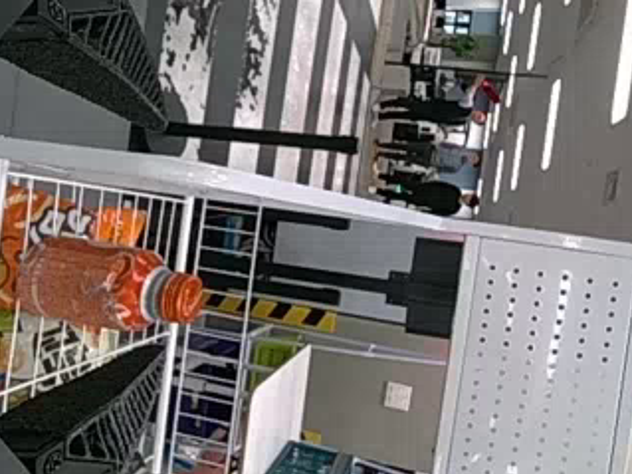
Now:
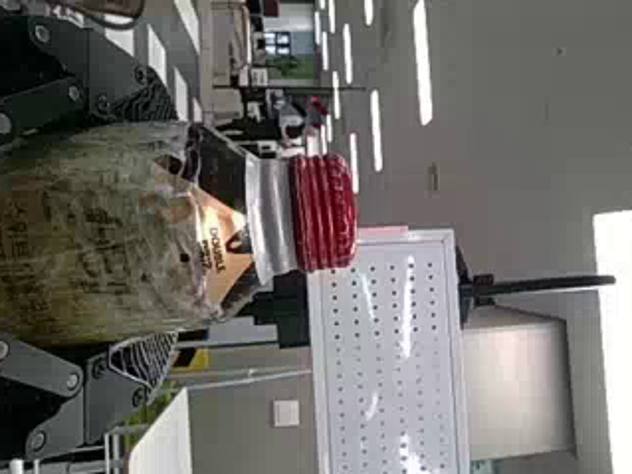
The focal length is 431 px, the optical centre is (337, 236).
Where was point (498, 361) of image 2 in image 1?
out of view
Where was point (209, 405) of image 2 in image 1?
[327, 369]
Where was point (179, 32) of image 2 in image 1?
[363, 8]
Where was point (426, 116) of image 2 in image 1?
[618, 115]
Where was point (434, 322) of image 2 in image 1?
[607, 352]
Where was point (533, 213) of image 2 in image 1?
out of view
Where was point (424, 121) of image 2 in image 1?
[614, 121]
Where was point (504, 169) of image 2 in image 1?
out of view
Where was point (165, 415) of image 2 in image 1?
[288, 366]
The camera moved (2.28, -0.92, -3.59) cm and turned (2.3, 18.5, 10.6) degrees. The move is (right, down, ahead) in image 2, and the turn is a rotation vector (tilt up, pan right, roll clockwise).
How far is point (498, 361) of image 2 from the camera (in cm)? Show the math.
Same point in image 1: out of view, so can't triangulate
Depth ~ 227.5 cm
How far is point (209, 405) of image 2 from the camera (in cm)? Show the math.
Same point in image 1: (327, 369)
Lens distortion: small
Corrected for the turn = (327, 369) rotated by (-2.3, -18.5, -10.6) degrees = (210, 409)
Shift in y = 409 - 405 = 4 px, too small to triangulate
Depth ~ 214.2 cm
